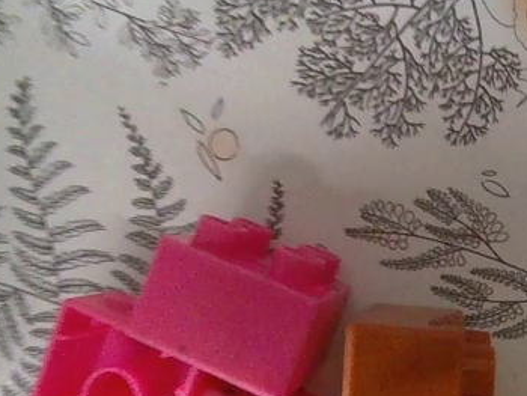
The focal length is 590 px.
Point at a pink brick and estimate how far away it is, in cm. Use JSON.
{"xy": [243, 309], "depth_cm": 10.2}
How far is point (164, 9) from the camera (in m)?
0.141
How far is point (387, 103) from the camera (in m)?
0.130
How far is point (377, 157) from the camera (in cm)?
13.0
